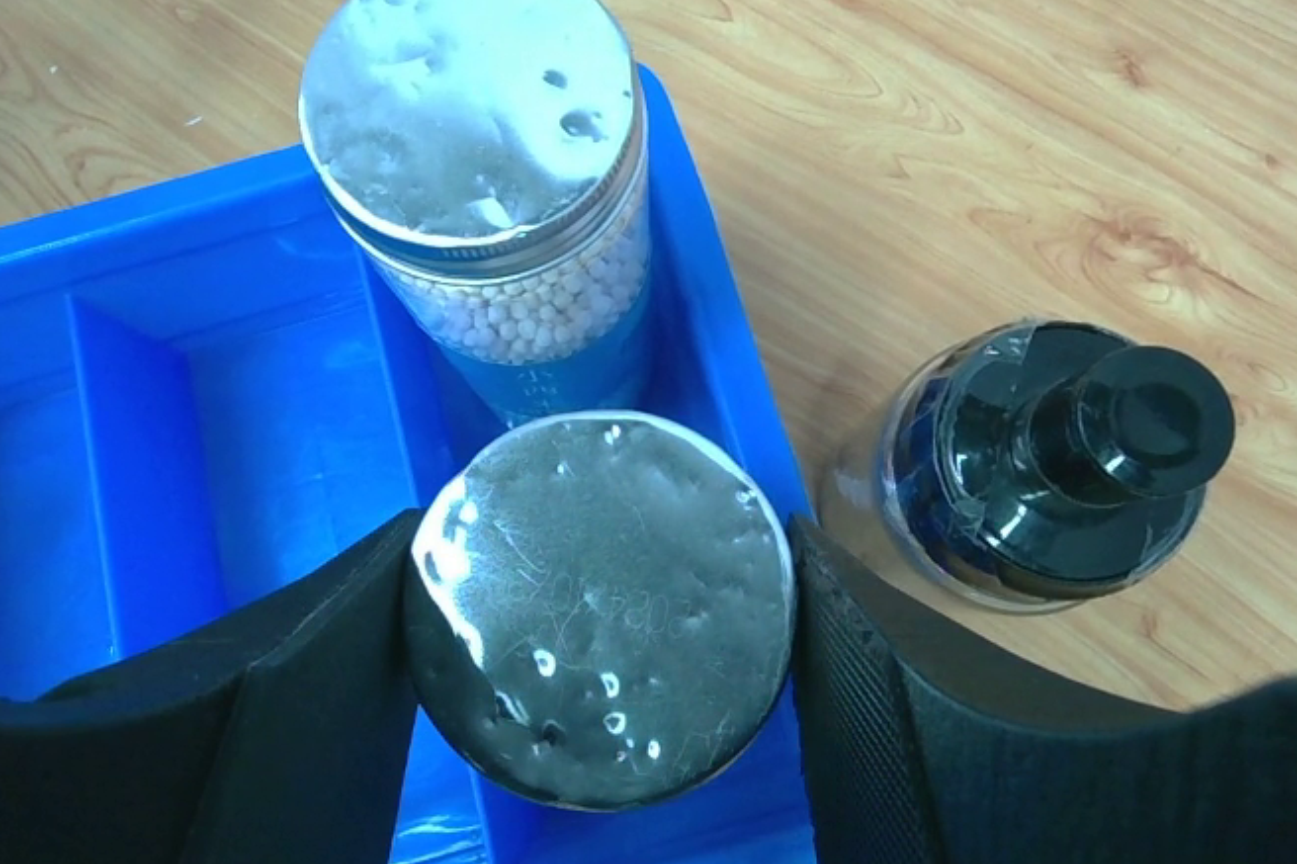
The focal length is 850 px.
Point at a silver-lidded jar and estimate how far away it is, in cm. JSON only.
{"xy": [469, 101], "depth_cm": 13.8}
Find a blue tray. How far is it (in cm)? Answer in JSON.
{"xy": [131, 416], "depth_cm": 24.8}
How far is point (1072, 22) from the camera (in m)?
0.310
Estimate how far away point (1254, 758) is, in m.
0.037
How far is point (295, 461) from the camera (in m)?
0.284
